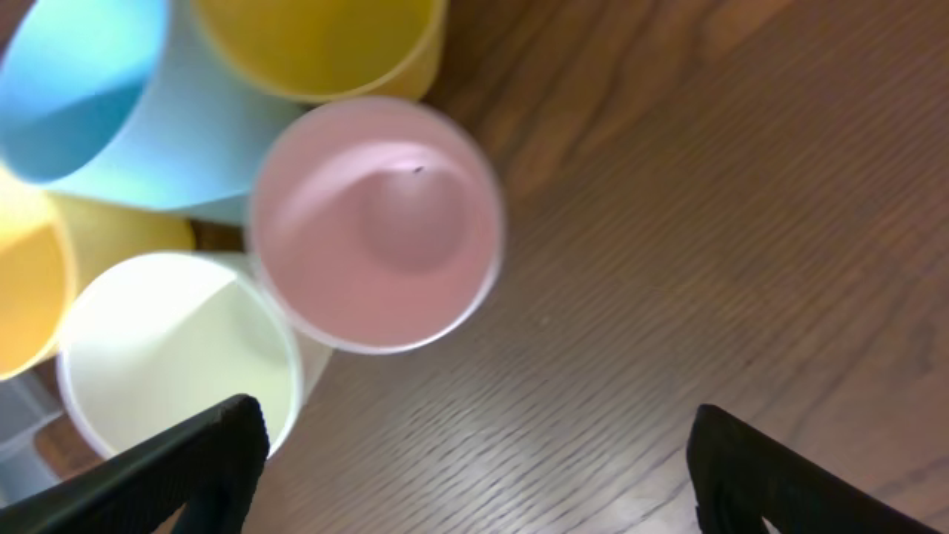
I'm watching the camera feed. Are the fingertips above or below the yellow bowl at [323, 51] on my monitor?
The fingertips appear below the yellow bowl at [323, 51] in the picture.

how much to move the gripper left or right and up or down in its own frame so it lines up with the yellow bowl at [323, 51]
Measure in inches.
It's 2.6 inches left and 2.7 inches up.

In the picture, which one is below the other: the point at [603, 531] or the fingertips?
In the picture, the point at [603, 531] is below the fingertips.

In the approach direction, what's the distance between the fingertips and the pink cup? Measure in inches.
5.0 inches in the pointing direction.

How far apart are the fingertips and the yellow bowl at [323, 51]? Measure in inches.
7.5 inches away.

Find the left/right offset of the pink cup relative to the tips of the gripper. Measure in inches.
It comes to 1.6 inches left.

